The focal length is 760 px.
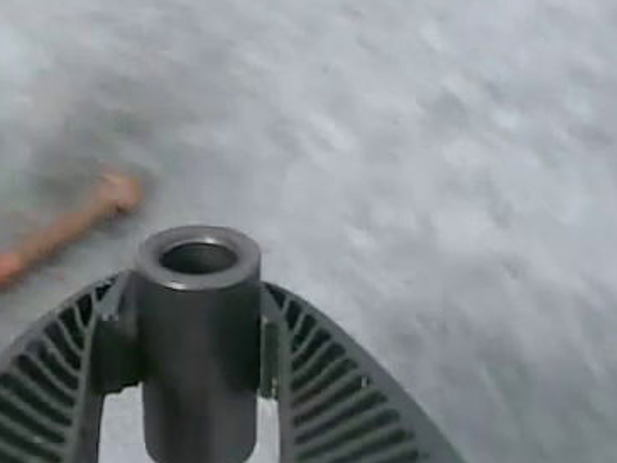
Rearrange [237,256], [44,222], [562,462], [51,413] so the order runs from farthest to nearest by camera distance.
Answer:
[44,222]
[562,462]
[237,256]
[51,413]

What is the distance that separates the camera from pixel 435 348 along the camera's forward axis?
0.841 feet

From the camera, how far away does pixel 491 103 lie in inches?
11.78

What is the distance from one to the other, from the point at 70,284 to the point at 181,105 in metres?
0.082

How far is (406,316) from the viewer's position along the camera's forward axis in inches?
10.25

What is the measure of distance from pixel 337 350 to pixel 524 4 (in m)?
0.253

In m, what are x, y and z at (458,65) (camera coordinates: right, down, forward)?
(0.060, -0.067, 0.307)

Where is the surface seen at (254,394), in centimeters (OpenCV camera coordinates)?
(-0.9, 2.7, 12.9)

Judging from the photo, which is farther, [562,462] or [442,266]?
[442,266]

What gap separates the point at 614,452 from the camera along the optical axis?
246mm

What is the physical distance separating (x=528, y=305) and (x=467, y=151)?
0.061 metres

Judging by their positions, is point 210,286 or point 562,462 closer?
point 210,286

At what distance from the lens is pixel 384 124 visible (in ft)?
0.961

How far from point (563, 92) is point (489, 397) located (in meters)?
0.126

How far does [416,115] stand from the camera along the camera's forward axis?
29.5cm

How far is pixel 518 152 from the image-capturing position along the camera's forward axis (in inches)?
11.43

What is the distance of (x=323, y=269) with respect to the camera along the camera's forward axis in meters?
0.266
